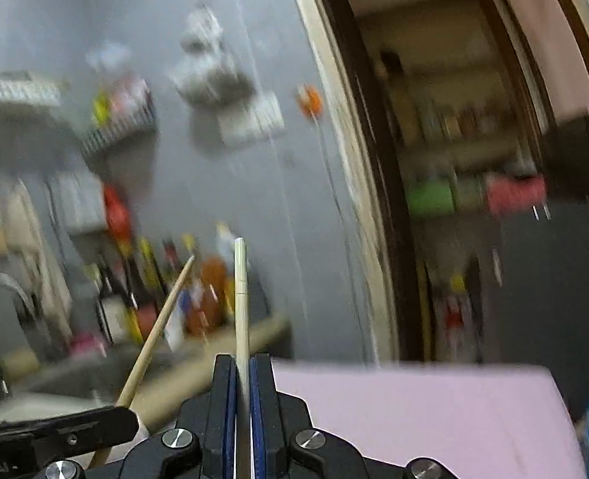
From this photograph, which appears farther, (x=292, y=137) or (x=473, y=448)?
(x=292, y=137)

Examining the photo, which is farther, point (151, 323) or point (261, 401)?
point (151, 323)

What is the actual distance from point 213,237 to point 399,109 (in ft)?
4.86

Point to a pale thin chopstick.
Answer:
(241, 301)

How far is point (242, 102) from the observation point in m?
0.90

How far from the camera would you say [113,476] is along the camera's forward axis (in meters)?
0.06

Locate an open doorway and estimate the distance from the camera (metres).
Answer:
[470, 167], 1.866 metres

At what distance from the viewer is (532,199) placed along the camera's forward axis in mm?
1455

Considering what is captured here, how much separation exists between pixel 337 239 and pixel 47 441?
79.4cm

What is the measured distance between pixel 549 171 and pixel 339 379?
144.0 centimetres

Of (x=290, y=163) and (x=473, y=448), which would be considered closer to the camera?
(x=473, y=448)

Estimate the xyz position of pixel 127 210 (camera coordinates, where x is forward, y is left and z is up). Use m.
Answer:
(1.105, 0.525, 0.100)

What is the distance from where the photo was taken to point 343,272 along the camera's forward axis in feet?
2.87

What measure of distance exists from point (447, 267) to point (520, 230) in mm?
996

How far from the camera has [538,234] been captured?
3.269ft

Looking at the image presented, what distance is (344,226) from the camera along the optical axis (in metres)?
0.86

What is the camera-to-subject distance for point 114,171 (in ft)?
3.65

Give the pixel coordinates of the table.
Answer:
[422,410]

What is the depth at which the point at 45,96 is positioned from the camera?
0.79 m

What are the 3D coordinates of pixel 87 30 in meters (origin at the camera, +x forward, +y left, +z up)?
(1.068, 0.718, 0.800)
